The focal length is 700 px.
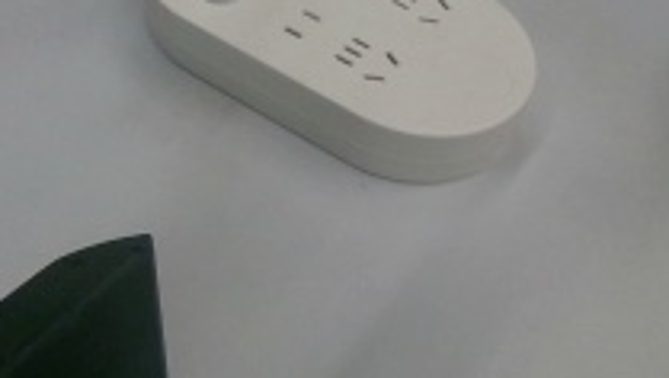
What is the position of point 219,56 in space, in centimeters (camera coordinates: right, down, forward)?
(-4.5, -5.2, 28.5)

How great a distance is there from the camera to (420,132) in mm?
257

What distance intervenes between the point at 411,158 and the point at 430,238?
32 millimetres

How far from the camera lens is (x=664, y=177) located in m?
0.295

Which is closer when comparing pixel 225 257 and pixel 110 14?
pixel 225 257

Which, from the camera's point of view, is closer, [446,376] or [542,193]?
[446,376]

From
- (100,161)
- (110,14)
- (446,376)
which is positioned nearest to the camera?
(446,376)

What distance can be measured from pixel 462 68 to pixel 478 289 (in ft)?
0.293

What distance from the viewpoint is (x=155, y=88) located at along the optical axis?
11.80 inches

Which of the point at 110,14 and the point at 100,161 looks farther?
the point at 110,14

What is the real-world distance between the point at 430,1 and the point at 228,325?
16.1 centimetres

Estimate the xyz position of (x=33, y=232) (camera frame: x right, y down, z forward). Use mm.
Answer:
(-105, 16, 257)

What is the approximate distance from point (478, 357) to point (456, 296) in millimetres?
25

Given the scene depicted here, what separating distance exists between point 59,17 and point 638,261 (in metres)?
0.267

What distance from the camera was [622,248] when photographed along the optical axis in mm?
271

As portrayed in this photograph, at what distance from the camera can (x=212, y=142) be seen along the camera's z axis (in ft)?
0.937

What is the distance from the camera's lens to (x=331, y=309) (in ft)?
0.810

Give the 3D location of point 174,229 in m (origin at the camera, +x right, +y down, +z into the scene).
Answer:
(-0.058, 0.015, 0.261)

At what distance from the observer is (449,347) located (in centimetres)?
24.2

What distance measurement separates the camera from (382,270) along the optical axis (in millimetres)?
257

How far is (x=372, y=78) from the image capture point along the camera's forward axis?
0.891ft

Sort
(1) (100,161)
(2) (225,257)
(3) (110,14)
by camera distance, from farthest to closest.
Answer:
(3) (110,14), (1) (100,161), (2) (225,257)

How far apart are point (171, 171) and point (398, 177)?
88mm
